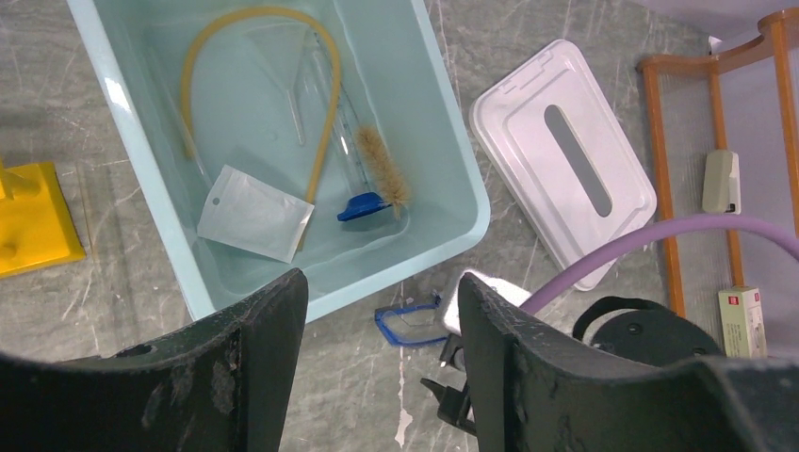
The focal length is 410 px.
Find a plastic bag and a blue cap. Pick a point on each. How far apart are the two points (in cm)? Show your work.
Plastic bag: pixel (252, 214), depth ≈ 33.9 cm
Blue cap: pixel (363, 204), depth ≈ 37.2 cm
Difference across the image ≈ 9.1 cm
Depth difference = 37.2 - 33.9 = 3.3 cm
Straight-line distance = √(difference across the image² + depth difference²) = √(9.1² + 3.3²) = 9.7 cm
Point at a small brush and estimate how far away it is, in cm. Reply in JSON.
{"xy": [384, 169], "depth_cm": 37.0}
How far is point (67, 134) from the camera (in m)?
0.320
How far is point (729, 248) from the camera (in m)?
0.669
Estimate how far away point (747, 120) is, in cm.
65.2
